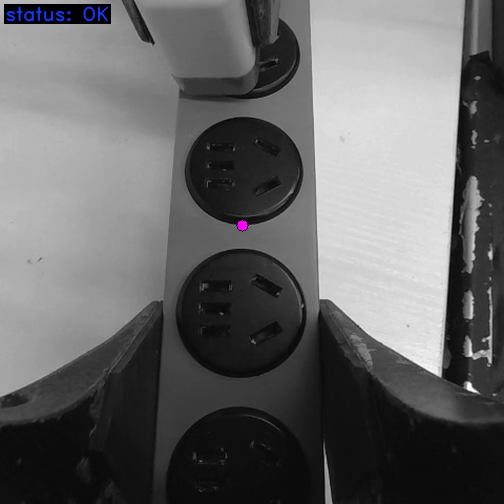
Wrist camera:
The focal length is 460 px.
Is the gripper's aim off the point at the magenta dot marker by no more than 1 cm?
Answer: nope
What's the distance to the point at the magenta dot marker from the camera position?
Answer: ~14 cm
